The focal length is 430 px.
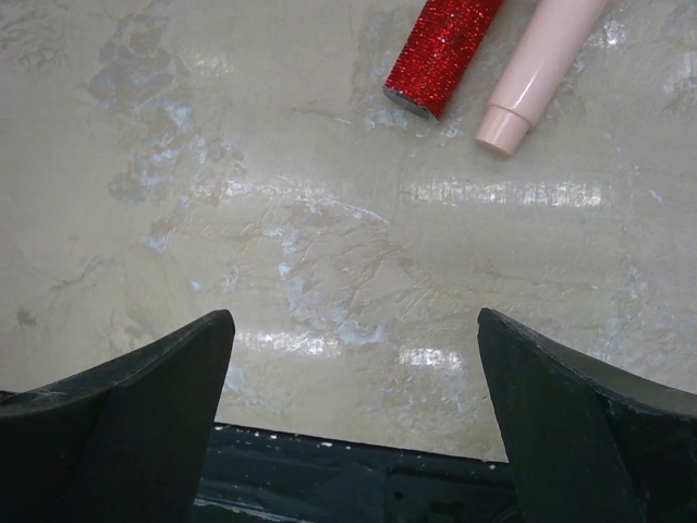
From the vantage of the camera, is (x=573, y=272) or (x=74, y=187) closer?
(x=573, y=272)

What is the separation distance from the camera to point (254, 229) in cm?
31.4

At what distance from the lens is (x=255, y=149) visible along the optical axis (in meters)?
0.309

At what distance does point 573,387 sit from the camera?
3.30 inches

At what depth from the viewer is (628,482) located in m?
0.067

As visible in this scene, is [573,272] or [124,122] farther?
[124,122]

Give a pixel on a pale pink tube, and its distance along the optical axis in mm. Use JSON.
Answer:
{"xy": [539, 71], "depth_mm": 227}

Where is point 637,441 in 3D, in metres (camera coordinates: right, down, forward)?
(0.043, 0.026, 0.064)

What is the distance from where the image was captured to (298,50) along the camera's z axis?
0.295m

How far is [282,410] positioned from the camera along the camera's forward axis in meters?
0.320

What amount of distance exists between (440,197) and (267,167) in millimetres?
125

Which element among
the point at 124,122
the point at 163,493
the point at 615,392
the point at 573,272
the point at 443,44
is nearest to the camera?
the point at 615,392

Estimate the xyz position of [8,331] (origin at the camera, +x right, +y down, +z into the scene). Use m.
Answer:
(-0.321, 0.059, 0.389)

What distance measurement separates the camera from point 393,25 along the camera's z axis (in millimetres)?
276

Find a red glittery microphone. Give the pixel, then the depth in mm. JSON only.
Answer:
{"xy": [441, 49], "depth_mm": 236}

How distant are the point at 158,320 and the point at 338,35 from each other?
254mm

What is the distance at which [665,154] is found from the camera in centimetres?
24.2

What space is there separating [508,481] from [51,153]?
438 millimetres

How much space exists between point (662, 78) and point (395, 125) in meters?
0.154
